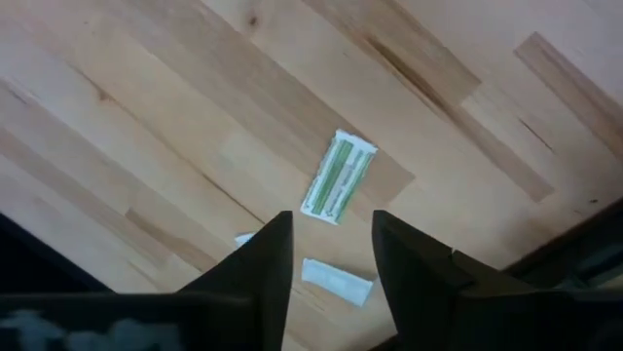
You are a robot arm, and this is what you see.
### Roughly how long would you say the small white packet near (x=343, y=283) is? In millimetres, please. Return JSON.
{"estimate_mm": 50}

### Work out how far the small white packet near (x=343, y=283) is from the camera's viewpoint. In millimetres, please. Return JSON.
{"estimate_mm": 224}

